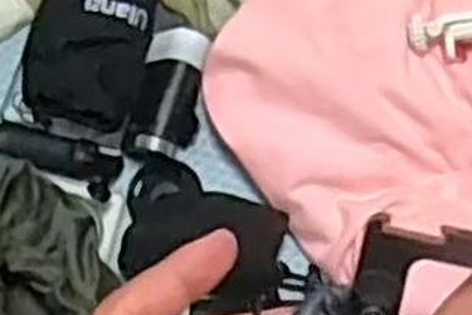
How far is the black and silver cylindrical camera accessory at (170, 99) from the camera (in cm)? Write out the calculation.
Edges: (181, 26), (160, 154)
Real size ~ 10.7 cm
Size in pixels = sqrt((181 - 160)**2 + (154 - 26)**2) = 130 px
Focal length ~ 1090 px
Distance from the camera = focal length * real size / size in pixels = 1090 * 10.7 / 130 = 89.7 cm
